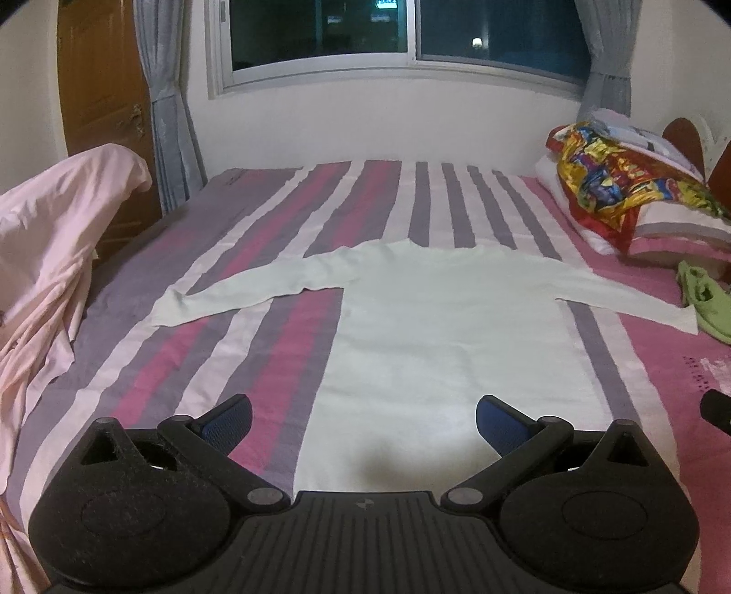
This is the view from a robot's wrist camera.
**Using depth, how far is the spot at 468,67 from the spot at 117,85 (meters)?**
1.730 m

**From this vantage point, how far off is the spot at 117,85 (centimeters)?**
111.0 cm

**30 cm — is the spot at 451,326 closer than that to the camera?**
no

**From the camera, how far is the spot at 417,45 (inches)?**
41.6 in

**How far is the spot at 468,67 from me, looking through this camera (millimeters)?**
1067 mm

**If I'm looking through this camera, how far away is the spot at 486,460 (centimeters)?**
32.6 cm

